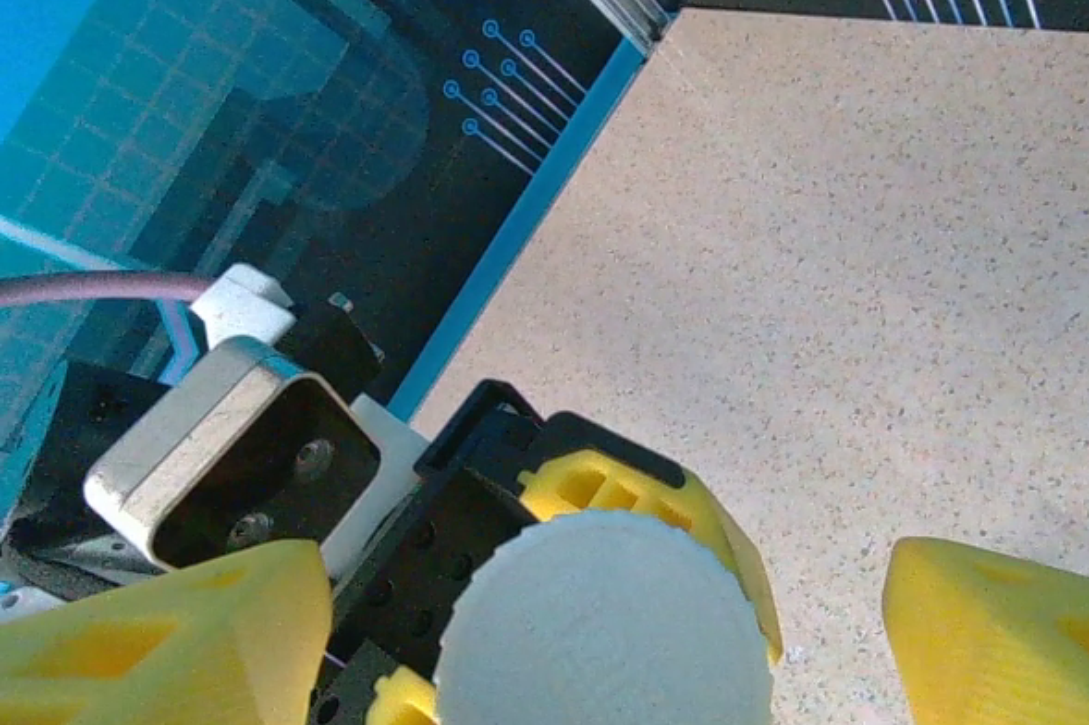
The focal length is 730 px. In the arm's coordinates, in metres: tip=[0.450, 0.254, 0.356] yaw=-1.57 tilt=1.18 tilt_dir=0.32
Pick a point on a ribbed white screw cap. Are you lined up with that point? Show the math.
Ribbed white screw cap: at (607, 635)
Spot straight below the gripper: (605, 575)
Gap right in the image ≈ 0.001 m
Gap up in the image ≈ -0.007 m
Image right, in the arm's axes = (cos(yaw), sin(yaw)) = (cos(-1.57), sin(-1.57)) = (0.001, -1.000)
Image up, in the arm's axes = (-sin(yaw), cos(yaw)) = (1.000, 0.001)
Move = gap right × image right + gap up × image up = 0.001 × (0.001, -1.000) + (-0.007) × (1.000, 0.001) = (-0.007, -0.001) m
New position = tip + move = (0.450, 0.254) + (-0.007, -0.001) = (0.443, 0.253) m
Length of the move = √((-0.007)² + (-0.001)²) = 0.007 m
Lined up (within 0.02 m)? 0.007 < 0.02, so yes
